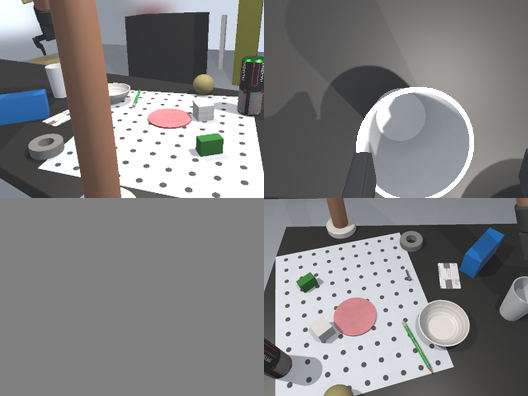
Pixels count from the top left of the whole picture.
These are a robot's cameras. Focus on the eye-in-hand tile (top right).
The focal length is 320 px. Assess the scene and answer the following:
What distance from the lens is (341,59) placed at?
0.280 meters

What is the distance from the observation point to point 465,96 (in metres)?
0.294

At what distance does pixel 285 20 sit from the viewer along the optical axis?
0.894 feet

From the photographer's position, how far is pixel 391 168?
232 mm

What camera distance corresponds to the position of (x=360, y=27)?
0.278 m
